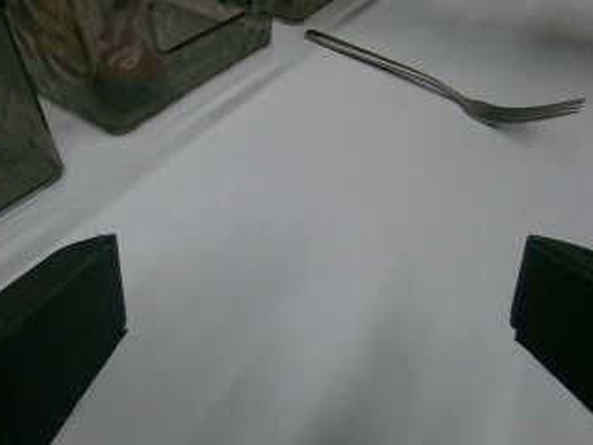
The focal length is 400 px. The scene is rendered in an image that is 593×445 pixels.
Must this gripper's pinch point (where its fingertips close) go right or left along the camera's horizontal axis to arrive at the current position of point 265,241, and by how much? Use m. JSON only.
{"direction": "left", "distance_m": 0.019}

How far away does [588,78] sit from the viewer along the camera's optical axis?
1.008 feet

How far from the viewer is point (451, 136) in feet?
0.795

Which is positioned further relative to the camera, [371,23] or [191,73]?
[371,23]

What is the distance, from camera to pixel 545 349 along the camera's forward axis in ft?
0.257

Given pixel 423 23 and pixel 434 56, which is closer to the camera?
pixel 434 56

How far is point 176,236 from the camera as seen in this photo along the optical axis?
174mm

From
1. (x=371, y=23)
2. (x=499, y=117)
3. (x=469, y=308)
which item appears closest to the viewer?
(x=469, y=308)

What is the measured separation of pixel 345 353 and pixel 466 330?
0.162 feet

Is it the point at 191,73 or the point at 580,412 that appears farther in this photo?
the point at 191,73

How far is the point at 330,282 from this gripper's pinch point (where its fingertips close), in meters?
0.056

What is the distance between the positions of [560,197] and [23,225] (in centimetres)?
26.2

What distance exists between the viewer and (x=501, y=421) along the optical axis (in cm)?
13.7

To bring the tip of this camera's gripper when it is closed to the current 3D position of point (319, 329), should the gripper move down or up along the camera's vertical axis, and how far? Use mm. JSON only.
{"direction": "down", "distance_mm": 33}

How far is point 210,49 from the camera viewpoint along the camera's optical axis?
239 millimetres

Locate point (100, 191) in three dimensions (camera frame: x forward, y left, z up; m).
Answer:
(0.185, 0.092, 0.014)

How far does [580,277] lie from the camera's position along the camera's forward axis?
0.071 m

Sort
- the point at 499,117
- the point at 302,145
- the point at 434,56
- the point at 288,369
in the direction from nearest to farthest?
the point at 288,369 < the point at 302,145 < the point at 499,117 < the point at 434,56

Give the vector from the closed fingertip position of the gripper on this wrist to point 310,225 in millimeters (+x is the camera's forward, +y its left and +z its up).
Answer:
(72, -1, 6)

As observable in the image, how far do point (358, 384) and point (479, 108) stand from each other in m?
0.198

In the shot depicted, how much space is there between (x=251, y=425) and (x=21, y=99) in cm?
15.2

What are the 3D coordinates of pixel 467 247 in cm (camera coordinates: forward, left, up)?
(18.6, -7.8, -1.1)

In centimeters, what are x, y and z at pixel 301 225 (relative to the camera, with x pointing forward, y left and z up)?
(18.5, -0.2, -0.1)

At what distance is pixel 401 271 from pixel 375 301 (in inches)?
0.79

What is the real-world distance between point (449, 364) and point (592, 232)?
0.112 meters

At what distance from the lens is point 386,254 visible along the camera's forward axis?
17.9 cm

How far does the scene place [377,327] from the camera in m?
0.155
